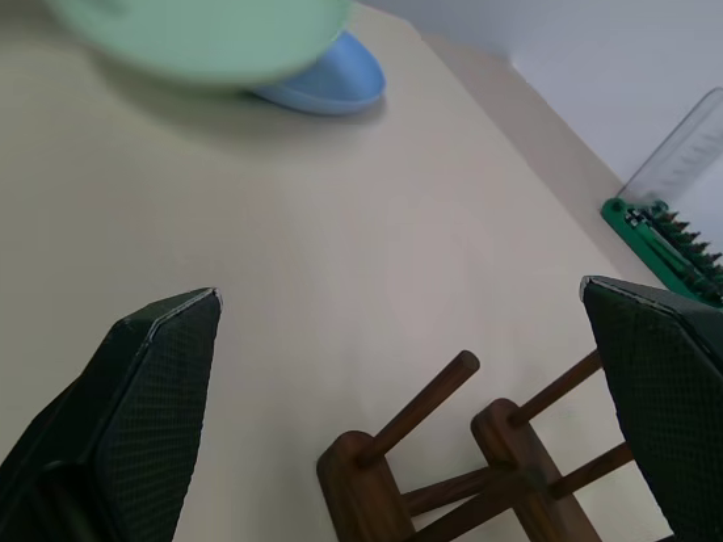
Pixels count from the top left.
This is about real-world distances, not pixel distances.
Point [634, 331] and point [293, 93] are 33.9 centimetres apart.
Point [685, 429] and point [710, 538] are 1.3 centimetres apart.
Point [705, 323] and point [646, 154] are 66.5 centimetres apart.
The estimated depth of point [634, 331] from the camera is 8.5 centimetres.
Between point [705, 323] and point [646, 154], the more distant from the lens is point [646, 154].
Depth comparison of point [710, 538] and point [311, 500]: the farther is point [311, 500].
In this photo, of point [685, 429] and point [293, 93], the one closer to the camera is point [685, 429].
